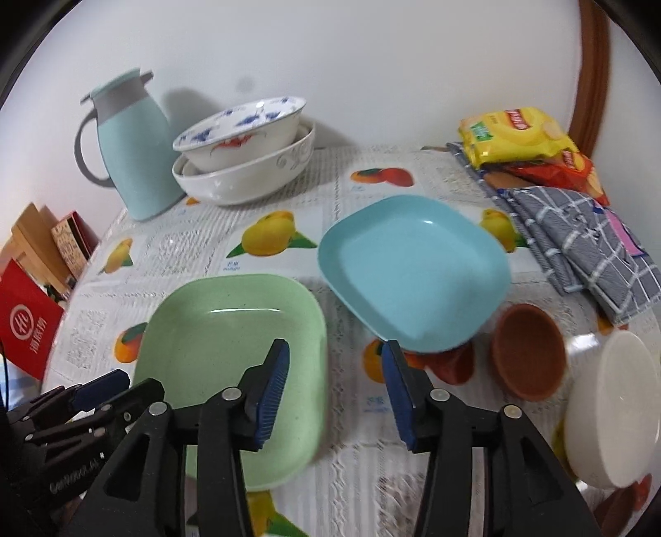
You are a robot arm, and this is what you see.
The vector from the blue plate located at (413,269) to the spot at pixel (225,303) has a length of 15.9 cm.
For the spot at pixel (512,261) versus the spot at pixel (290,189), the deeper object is the spot at pixel (290,189).
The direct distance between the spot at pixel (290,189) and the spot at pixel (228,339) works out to 20.7 cm.
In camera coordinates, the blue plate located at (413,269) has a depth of 21.1 cm.
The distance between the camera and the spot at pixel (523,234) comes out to 22.7 cm.
